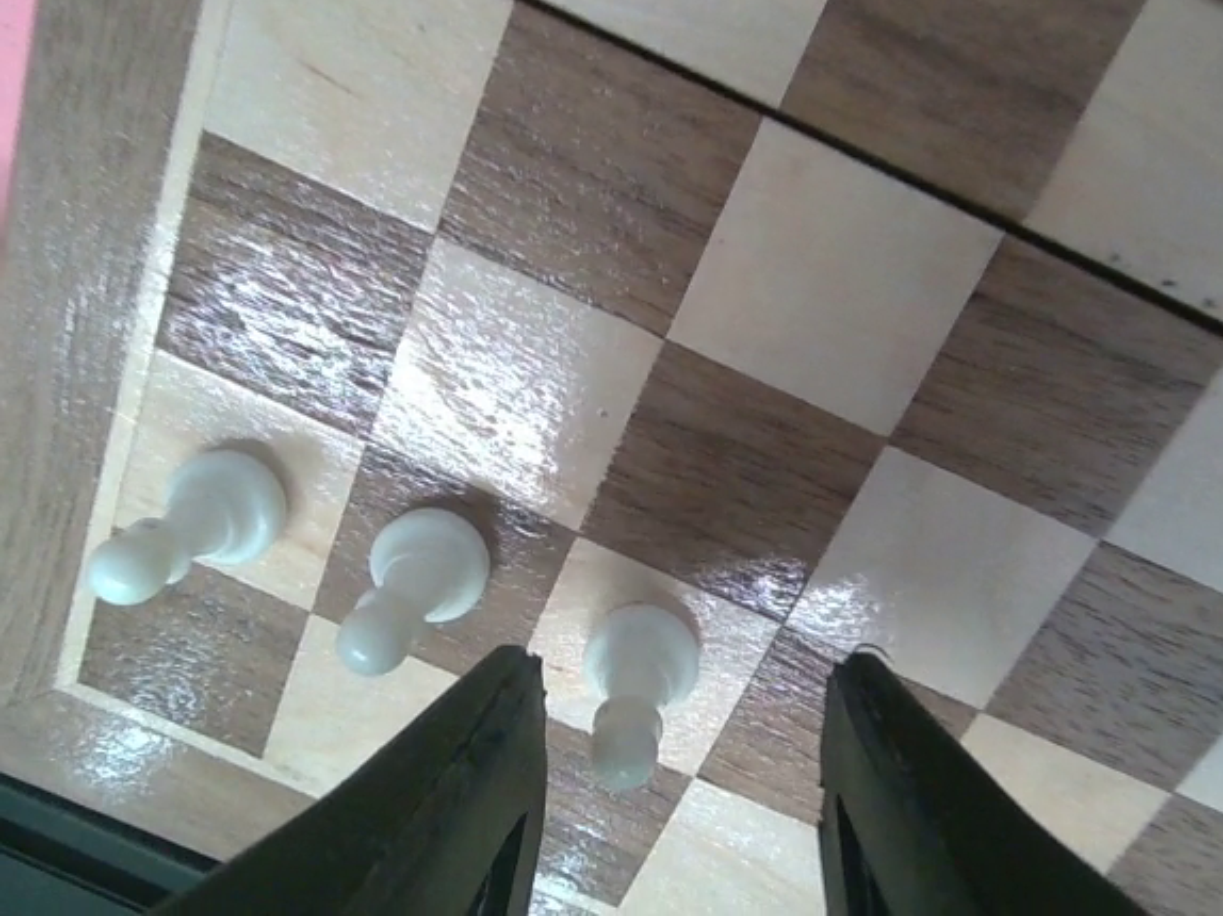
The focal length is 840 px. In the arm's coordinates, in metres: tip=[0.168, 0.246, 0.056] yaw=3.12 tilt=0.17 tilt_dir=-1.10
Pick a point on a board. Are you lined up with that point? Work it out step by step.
Board: at (810, 277)
Going straight down, the gripper lands at: (705, 607)
Gap right in the picture ~ 0.012 m
Gap up in the picture ~ 0.045 m
Picture right, in the arm's axes = (cos(yaw), sin(yaw)) = (cos(3.12), sin(3.12)) = (-1.000, 0.022)
Picture up, in the arm's axes = (-sin(yaw), cos(yaw)) = (-0.022, -1.000)
Move = gap right * picture right + gap up * picture up = 0.012 * (-1.000, 0.022) + 0.045 * (-0.022, -1.000) = (-0.013, -0.045) m
Goal = tip + move = (0.168, 0.246) + (-0.013, -0.045) = (0.155, 0.201) m
Length of the move = sqrt((-0.013)**2 + (-0.045)**2) = 0.047 m
Lined up (within 0.02 m)? 0.047 >= 0.02, so no
